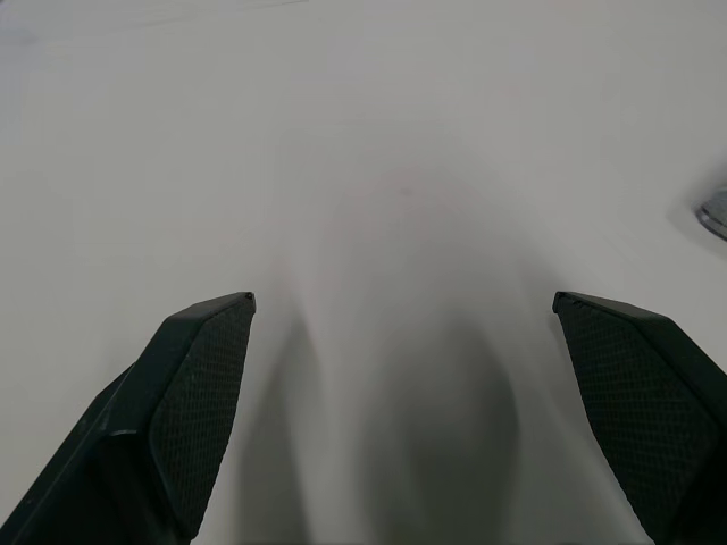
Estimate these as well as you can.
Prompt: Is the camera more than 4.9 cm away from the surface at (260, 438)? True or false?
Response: True.

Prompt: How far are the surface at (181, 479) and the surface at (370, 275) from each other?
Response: 8 cm.

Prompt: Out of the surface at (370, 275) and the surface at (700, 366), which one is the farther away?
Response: The surface at (370, 275).

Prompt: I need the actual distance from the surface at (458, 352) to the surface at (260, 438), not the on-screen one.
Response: 5 cm.

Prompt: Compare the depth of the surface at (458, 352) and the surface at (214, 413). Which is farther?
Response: The surface at (458, 352).

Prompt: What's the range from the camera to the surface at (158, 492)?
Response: 6 cm.

